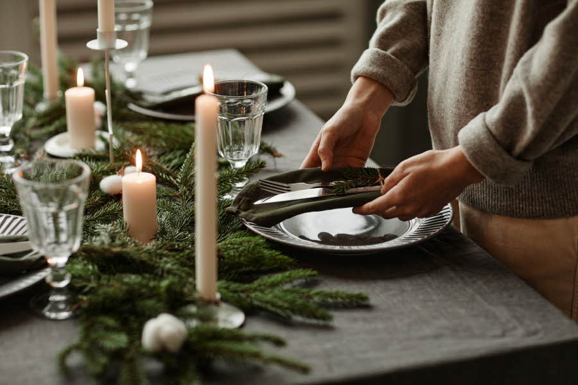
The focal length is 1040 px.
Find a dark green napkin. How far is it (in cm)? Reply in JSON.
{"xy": [295, 206], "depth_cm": 130.7}
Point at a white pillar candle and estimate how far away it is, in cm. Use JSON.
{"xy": [206, 190], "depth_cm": 106.1}
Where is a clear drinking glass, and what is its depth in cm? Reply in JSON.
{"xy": [53, 222], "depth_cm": 109.6}
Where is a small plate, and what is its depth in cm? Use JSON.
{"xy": [353, 230], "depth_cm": 134.0}
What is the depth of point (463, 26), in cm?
138.9
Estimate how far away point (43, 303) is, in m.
1.176
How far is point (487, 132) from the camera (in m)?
1.244
